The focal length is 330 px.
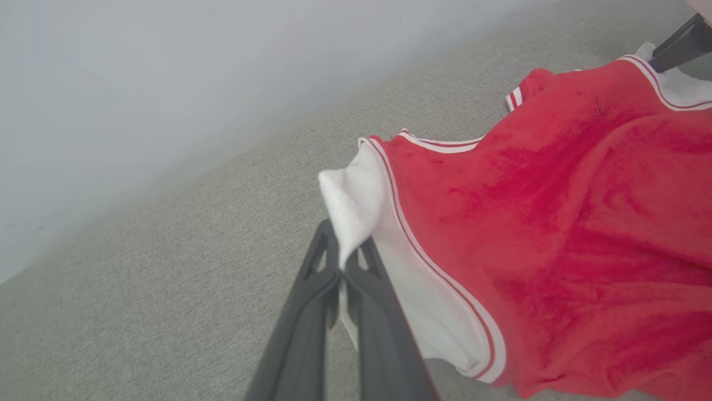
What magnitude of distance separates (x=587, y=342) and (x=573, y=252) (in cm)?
6.1

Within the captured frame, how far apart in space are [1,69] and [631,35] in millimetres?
704

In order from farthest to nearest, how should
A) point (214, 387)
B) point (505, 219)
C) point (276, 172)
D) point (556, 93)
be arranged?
point (276, 172), point (556, 93), point (505, 219), point (214, 387)

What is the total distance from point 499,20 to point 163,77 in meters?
0.593

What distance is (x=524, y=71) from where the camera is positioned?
13.75 inches

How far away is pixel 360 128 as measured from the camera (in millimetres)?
341

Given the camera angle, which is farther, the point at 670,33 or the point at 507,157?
the point at 670,33

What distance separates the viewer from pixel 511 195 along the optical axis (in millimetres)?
249

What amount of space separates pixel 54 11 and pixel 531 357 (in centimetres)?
52.5

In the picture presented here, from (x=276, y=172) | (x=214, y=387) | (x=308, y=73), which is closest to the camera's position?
(x=214, y=387)

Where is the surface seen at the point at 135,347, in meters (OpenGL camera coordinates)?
(-0.163, -0.109, -0.236)

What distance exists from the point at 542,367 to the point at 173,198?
1.144 ft

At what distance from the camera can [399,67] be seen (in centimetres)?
58.7

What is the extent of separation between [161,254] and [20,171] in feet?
0.991

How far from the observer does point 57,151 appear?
0.416 m

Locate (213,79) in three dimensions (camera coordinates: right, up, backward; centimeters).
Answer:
(-19.7, 16.7, -45.1)

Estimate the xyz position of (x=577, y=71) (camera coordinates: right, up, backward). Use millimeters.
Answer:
(195, 114, -283)

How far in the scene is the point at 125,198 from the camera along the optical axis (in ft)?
1.660

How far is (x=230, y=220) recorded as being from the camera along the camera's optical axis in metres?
0.296

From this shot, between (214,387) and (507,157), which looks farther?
(507,157)

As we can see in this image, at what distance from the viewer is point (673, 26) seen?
1.189ft

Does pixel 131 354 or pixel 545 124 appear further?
pixel 545 124

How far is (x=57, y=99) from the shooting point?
14.88 inches
